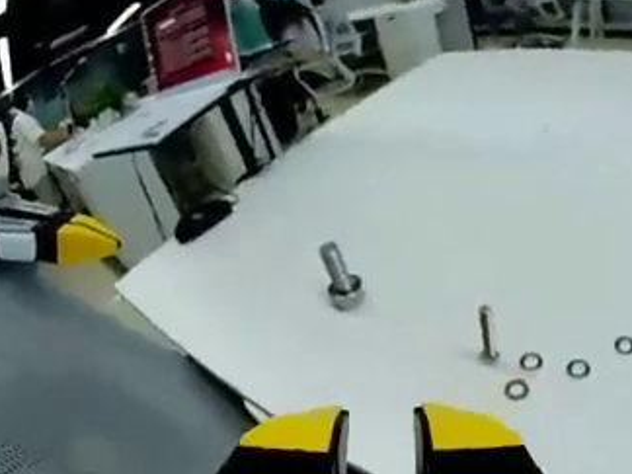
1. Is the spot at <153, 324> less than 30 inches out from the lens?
yes
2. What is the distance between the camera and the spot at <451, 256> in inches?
16.8
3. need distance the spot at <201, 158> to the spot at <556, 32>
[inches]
167.6
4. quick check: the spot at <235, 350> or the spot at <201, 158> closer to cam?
spot at <235, 350>
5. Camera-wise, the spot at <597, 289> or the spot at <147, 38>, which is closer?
spot at <597, 289>
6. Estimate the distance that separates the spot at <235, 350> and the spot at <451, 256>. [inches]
9.9
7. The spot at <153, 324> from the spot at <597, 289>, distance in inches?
20.6
